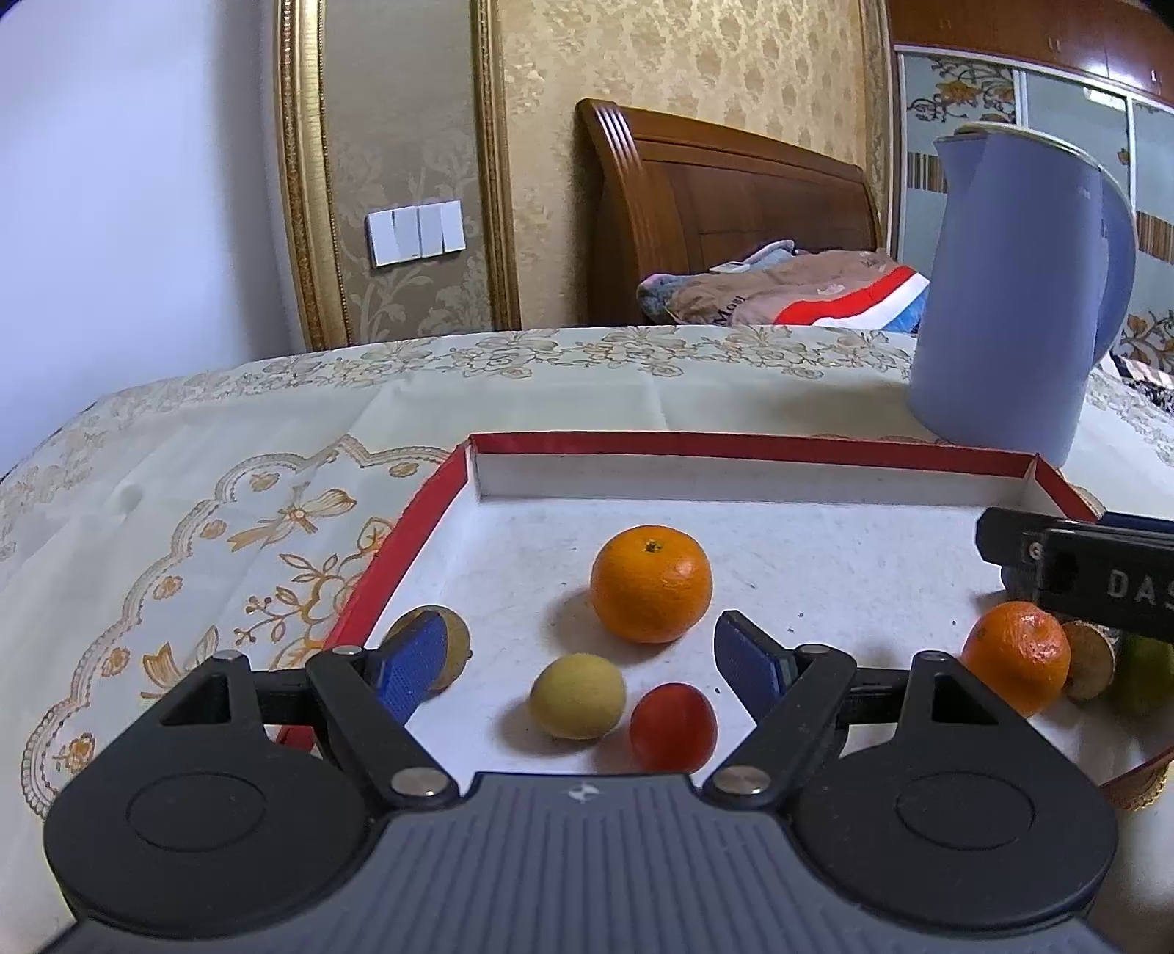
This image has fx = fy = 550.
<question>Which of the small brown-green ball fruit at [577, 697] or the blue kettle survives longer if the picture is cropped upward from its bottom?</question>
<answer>the blue kettle</answer>
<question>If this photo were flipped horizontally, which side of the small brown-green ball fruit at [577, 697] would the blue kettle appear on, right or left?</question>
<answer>left</answer>
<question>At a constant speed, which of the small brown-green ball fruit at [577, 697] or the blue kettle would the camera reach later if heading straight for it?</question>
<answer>the blue kettle</answer>
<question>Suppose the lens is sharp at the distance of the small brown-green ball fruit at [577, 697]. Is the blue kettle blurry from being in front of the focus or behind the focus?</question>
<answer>behind the focus</answer>
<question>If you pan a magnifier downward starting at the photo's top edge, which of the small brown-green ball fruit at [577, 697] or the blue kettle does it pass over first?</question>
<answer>the blue kettle</answer>
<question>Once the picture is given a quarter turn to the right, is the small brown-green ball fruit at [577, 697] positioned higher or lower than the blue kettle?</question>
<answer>higher</answer>
